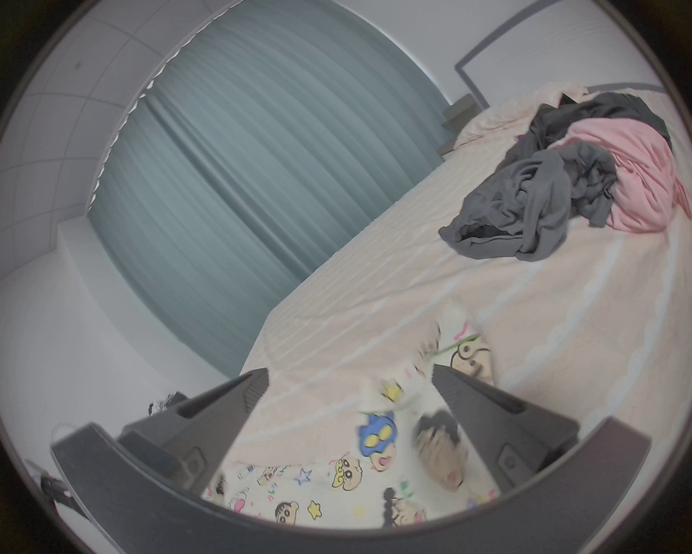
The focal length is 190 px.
The depth of the surface at [478, 255] is 23.6 centimeters.
The depth of the surface at [187, 326] is 150.8 centimeters.
The depth of the surface at [333, 186] is 119.6 centimeters.
The depth of the surface at [428, 436] is 12.4 centimeters.
The depth of the surface at [475, 172] is 46.0 centimeters.
The depth of the surface at [210, 191] is 112.9 centimeters.
The camera is separated from the surface at [329, 325] by 42.5 centimeters.
The segment joining the surface at [329, 325] and the surface at [333, 186] has a length of 106.3 centimeters.
